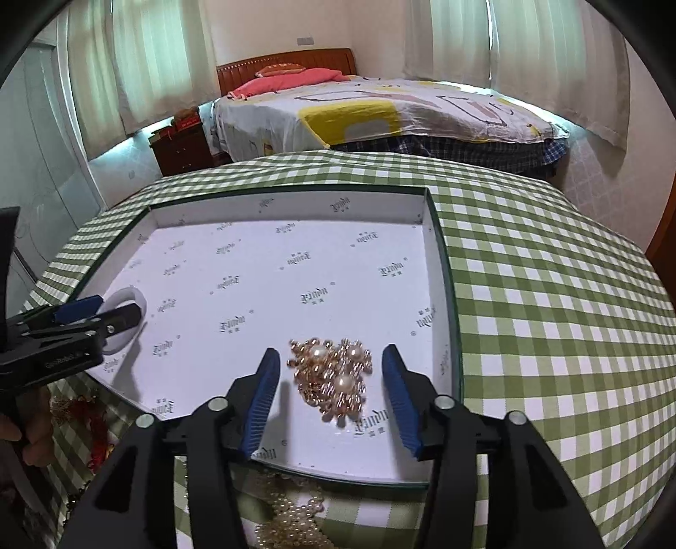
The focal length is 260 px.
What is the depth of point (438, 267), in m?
0.15
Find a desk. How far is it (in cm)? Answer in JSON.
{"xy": [549, 296], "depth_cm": 15.2}
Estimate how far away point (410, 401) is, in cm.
7.6
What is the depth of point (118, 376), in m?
0.14
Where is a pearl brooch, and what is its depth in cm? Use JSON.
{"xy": [332, 378], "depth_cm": 12.6}
